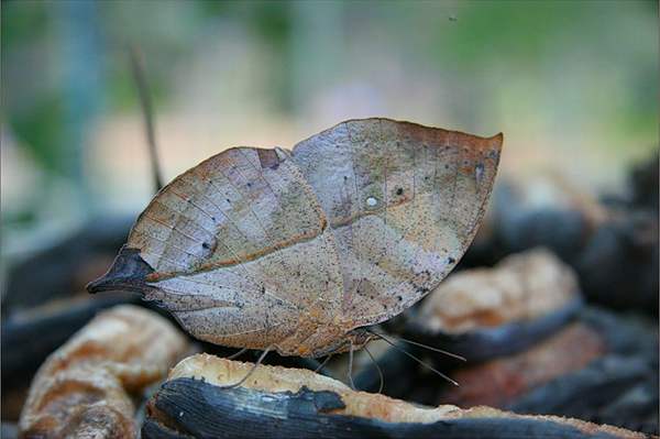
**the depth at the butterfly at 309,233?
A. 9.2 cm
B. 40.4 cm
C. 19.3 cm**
C.

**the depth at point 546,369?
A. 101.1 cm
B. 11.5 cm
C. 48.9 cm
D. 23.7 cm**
D.

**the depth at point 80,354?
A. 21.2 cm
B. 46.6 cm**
A.

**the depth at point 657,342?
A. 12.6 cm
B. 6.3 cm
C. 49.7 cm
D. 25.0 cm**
D.

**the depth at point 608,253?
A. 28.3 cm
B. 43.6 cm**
A.

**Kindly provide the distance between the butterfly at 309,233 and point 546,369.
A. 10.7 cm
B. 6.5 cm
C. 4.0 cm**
B.

